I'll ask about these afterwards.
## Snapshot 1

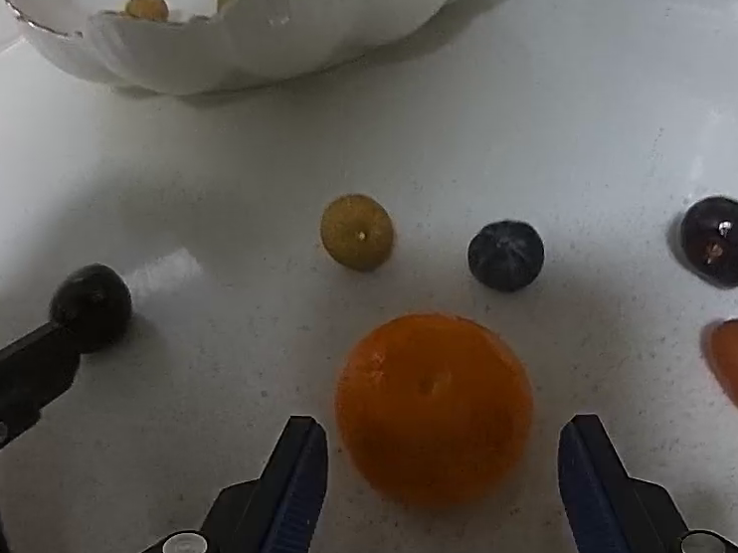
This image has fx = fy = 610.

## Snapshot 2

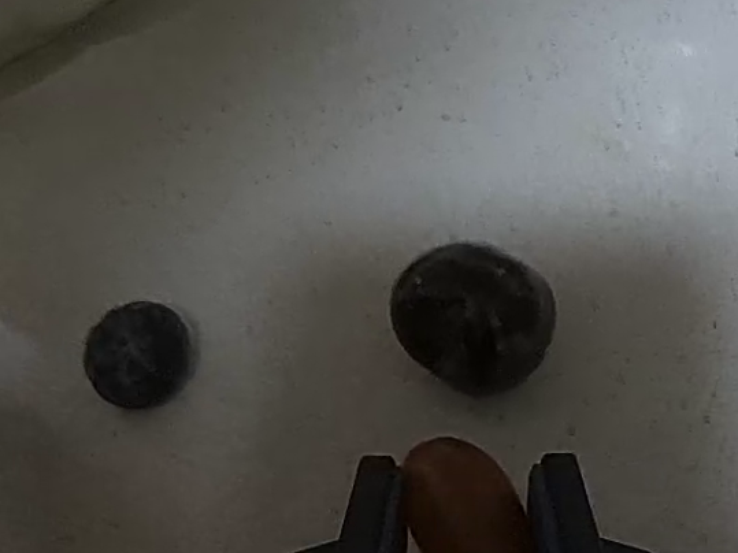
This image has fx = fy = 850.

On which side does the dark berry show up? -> left
